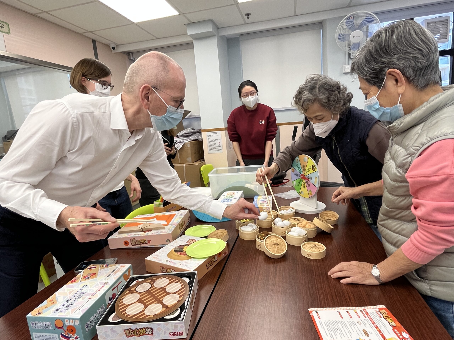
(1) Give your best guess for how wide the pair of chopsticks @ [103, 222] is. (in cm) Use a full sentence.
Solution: In reality, the pair of chopsticks @ [103, 222] is 1.2 cm wide.
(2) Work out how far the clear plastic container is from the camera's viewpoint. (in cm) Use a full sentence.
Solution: Along the camera's viewing axis, the clear plastic container is 152.1 cm out.
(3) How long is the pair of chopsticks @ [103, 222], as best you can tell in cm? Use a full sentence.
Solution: The longest side of the pair of chopsticks @ [103, 222] is approximately 23.2 cm.
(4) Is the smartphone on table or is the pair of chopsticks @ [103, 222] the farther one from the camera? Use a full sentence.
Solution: Of the smartphone on table and the pair of chopsticks @ [103, 222], the more remote from the camera is the smartphone on table.
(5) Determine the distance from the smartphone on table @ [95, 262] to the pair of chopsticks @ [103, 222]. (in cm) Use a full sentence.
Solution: The straight-line distance between the smartphone on table @ [95, 262] and the pair of chopsticks @ [103, 222] is 21.9 cm.
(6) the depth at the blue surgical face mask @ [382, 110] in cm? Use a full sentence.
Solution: The range from the camera to the blue surgical face mask @ [382, 110] is 84.9 cm.
